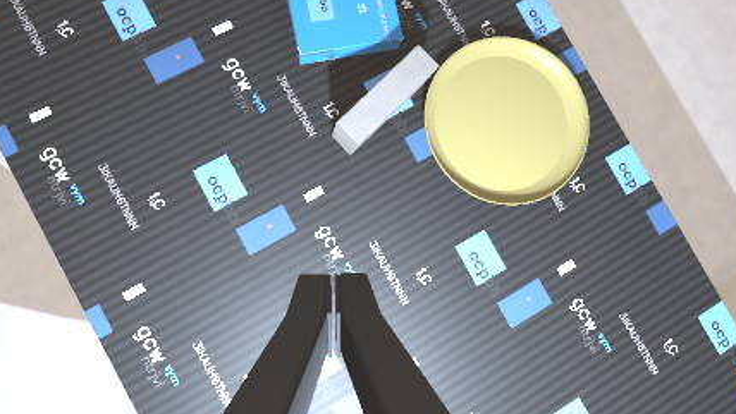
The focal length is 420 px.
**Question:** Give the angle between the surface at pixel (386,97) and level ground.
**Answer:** 0 deg

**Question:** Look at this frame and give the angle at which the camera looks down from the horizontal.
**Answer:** 81 deg

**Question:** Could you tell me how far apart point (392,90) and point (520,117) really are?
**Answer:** 8 inches

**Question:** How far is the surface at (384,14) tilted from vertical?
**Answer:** 90 deg

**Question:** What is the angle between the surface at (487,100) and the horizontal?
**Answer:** 0 deg

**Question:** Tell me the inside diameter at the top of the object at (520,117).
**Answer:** 8 inches

